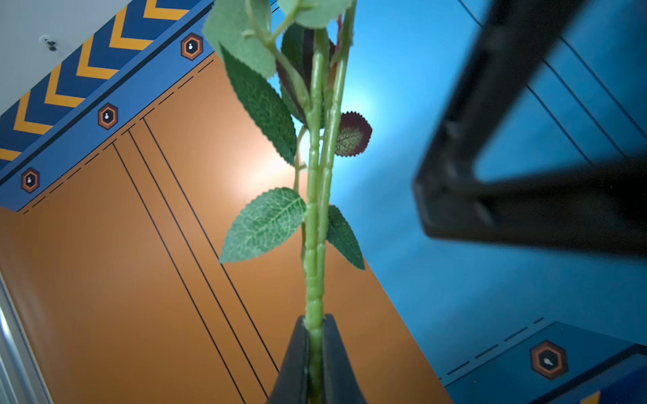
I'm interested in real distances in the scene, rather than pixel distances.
[request] Report the point-to-point distance between the point at x=552, y=327 and the point at x=170, y=204.
[reply] ~59.1 cm.
[request] Which sits further from the lens, the point at x=339, y=246 or the point at x=552, y=327?
[reply] The point at x=552, y=327.
[request] What is the Euclidean distance between the point at x=74, y=109 and the point at x=134, y=200?
[reply] ~21.4 cm.
[request] Tell me the distance between the camera and the point at x=74, y=109.
[reply] ~42.7 cm.
